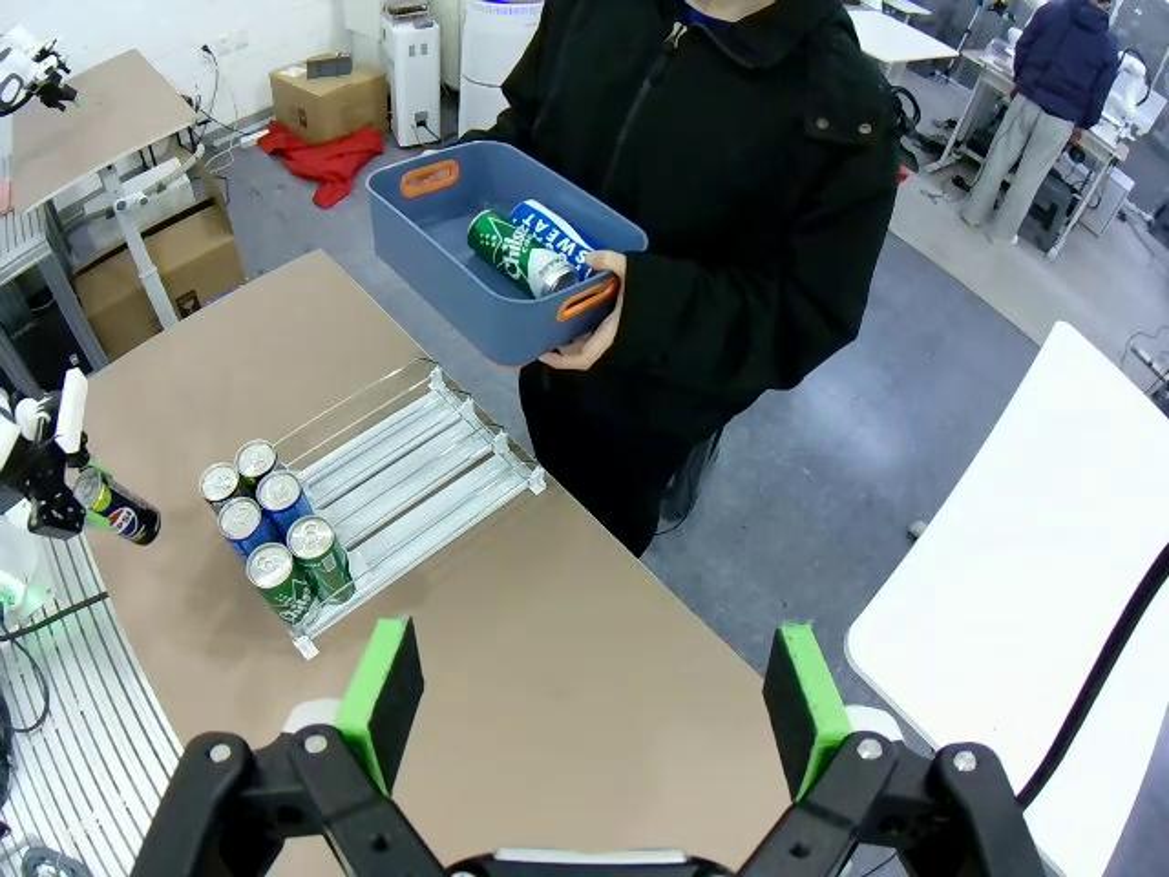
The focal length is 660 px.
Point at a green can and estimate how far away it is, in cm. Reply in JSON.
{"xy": [537, 269], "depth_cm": 66.3}
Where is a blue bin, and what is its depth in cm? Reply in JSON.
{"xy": [428, 200], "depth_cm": 73.5}
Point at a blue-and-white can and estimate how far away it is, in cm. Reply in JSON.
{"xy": [534, 218], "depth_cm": 68.6}
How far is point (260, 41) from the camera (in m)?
2.72
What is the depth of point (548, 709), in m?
0.71
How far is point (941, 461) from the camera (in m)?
2.12
